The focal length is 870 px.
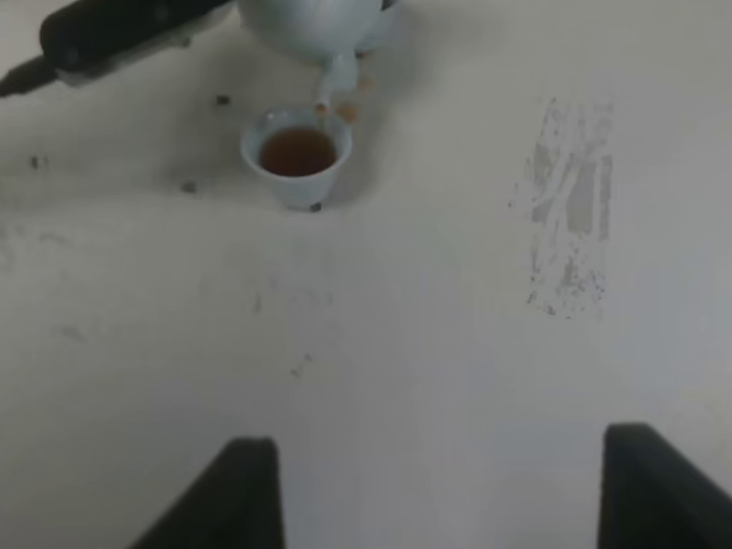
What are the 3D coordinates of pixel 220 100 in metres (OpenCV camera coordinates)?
(-0.073, -0.088, 0.443)

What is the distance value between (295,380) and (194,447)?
4.4cm

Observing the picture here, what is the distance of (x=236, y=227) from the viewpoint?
1.277 feet

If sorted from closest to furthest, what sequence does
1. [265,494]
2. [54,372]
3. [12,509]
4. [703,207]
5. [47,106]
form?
[265,494] < [12,509] < [54,372] < [703,207] < [47,106]

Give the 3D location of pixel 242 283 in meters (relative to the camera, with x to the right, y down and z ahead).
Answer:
(-0.052, 0.004, 0.369)

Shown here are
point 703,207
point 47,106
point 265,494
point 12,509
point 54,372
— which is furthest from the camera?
point 47,106

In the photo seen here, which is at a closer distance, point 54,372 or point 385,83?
point 54,372

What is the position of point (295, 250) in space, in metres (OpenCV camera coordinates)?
(-0.031, -0.010, 0.380)

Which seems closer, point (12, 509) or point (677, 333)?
point (12, 509)

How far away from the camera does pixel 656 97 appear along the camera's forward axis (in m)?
0.446

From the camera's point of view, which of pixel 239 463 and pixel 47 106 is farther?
pixel 47 106

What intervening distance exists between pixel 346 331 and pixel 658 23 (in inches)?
10.84

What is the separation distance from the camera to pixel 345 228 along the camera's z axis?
388 mm

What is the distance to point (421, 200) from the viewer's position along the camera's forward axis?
400 mm

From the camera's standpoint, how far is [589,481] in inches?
12.22

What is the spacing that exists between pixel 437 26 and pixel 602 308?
0.207 m

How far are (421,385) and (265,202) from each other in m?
0.119

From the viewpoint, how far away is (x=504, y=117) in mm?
436

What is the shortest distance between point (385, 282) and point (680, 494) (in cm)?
27.5

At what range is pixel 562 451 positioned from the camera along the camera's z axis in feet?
1.041

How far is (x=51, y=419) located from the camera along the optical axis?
32.9 cm

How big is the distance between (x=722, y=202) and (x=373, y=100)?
177 mm

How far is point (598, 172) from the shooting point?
41.0cm
